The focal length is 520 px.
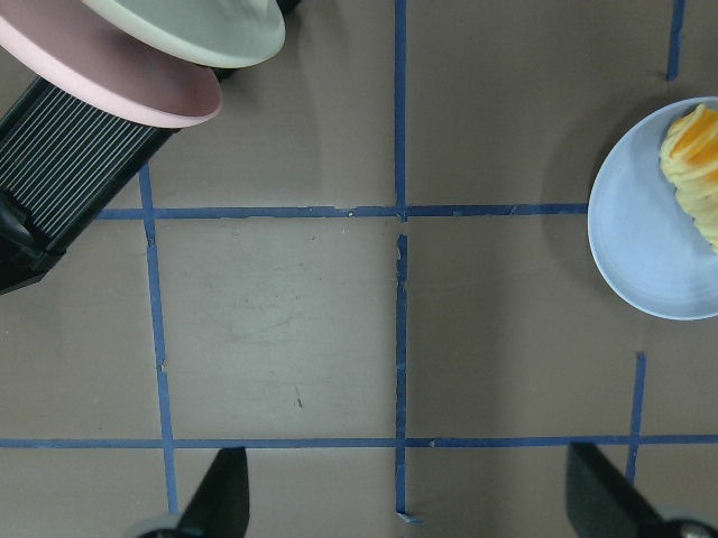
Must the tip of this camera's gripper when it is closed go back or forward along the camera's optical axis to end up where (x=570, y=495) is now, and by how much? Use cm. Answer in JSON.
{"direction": "back", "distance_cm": 1.8}

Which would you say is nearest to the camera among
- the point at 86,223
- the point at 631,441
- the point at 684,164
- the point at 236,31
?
the point at 236,31

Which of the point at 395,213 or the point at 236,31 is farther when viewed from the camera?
the point at 395,213

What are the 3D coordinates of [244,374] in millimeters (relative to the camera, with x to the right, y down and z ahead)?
(-119, 105, 526)

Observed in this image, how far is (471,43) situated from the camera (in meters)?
0.463

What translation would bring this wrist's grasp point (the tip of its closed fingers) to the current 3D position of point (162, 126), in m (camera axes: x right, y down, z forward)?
(-0.148, -0.156, 0.193)

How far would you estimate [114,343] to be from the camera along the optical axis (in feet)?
1.702

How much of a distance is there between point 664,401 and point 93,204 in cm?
59.0

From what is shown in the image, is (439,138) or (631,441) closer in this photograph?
(439,138)

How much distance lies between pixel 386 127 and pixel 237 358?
26.8 centimetres

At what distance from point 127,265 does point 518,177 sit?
382 mm

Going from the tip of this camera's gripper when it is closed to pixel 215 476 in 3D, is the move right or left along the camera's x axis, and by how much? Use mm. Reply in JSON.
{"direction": "left", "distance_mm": 48}

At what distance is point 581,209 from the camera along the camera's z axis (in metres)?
0.493

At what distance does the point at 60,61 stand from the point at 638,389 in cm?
56.3

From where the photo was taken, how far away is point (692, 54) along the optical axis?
46.6 cm

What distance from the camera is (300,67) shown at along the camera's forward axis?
0.468m

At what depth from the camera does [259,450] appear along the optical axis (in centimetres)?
54.2

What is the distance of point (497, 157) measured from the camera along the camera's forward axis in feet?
1.586

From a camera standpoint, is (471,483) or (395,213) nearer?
(395,213)

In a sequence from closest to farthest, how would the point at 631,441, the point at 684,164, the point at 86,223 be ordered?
the point at 684,164 < the point at 86,223 < the point at 631,441

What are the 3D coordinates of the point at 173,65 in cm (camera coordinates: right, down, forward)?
(-14.8, -16.1, 40.7)

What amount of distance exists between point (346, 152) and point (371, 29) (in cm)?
10.9

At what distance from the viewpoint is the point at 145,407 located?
53.3cm

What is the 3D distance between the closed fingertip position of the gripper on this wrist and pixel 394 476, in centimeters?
42.0

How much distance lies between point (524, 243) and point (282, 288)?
0.238 m

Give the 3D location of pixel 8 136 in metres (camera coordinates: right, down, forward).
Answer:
(-0.312, -0.119, 0.457)

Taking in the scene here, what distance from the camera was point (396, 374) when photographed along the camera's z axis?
0.526 m
